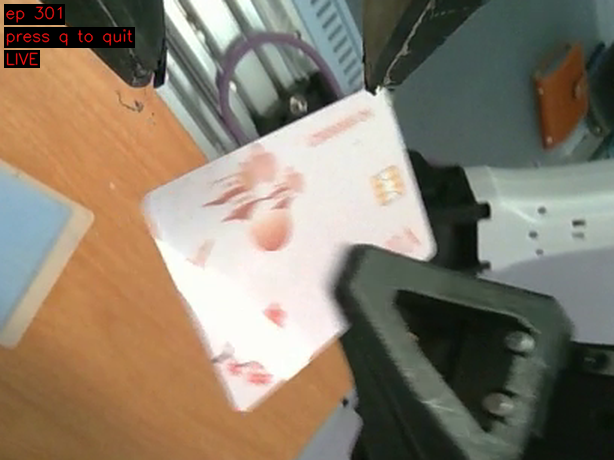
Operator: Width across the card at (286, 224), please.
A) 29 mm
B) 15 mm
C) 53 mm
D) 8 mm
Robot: C) 53 mm
